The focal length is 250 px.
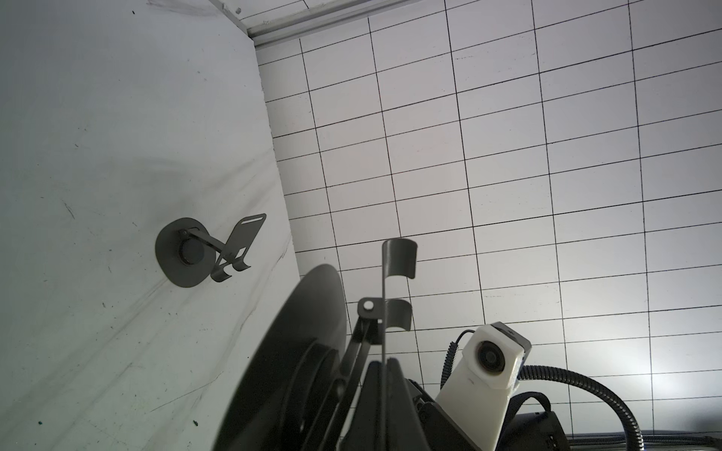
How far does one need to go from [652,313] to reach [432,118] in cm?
61.8

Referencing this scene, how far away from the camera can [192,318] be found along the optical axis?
33.1 centimetres

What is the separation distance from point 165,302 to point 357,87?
51.8cm

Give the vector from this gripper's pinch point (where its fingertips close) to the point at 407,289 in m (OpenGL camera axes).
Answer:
(0.083, -0.094, -0.526)

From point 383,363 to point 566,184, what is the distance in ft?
2.04

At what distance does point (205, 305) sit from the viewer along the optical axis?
13.97 inches

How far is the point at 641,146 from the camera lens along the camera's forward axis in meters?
0.51

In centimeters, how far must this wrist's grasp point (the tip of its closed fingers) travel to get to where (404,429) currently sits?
3.5

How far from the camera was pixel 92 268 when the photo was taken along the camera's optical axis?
0.24 metres

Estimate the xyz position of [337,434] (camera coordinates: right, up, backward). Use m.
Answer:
(-0.011, -0.060, -0.078)

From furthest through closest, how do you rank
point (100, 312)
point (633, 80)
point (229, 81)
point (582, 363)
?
point (582, 363)
point (633, 80)
point (229, 81)
point (100, 312)

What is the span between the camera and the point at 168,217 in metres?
0.32

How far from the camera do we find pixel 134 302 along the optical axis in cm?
26.7

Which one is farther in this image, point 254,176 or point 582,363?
point 582,363

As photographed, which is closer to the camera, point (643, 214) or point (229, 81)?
point (229, 81)

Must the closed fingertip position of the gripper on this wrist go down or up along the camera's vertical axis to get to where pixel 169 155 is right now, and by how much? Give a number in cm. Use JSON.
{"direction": "up", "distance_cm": 13.8}

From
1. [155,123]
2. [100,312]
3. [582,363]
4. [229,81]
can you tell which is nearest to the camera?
[100,312]

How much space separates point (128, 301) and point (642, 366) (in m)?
0.93

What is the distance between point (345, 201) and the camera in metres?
0.62

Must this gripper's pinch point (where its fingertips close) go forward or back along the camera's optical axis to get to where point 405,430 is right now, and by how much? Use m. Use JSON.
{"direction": "back", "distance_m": 0.034}

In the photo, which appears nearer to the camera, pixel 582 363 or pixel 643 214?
pixel 643 214

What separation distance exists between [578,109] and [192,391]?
0.80 meters

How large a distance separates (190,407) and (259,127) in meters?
0.47

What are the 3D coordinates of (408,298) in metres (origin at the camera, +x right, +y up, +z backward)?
(0.085, -0.166, -0.623)

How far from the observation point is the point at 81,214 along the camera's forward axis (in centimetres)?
23.5

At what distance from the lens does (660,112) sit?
500 millimetres

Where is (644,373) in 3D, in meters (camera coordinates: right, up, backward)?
(0.602, -0.305, -0.563)
